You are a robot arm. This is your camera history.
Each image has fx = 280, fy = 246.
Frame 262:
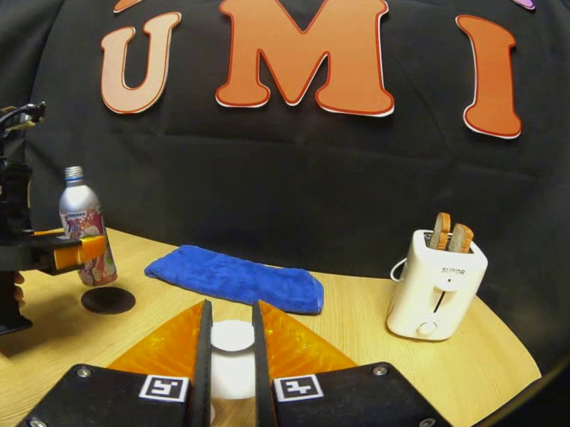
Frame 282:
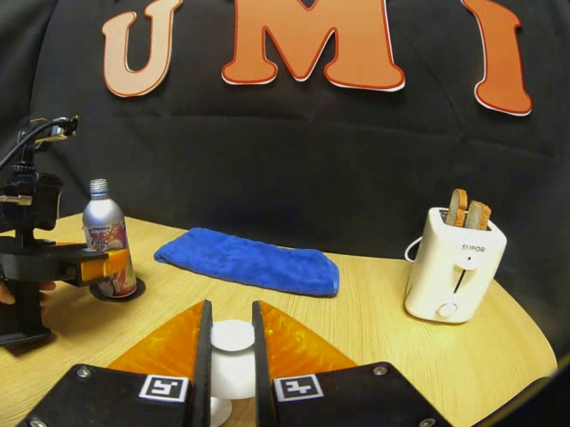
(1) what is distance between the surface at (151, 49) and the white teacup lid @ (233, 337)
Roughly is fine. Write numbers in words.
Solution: twenty-eight inches
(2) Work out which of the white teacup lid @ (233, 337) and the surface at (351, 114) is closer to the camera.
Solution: the white teacup lid @ (233, 337)
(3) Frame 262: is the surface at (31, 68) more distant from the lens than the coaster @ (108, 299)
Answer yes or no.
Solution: yes
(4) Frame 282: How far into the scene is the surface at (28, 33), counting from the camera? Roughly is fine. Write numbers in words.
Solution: seventeen inches
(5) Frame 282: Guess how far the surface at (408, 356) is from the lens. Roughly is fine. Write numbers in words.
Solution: eleven inches
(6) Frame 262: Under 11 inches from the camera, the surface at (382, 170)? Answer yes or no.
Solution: no
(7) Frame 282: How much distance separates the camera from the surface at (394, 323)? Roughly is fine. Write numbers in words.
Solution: fourteen inches
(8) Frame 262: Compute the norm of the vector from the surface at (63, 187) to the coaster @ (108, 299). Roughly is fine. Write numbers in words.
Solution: twenty-four inches
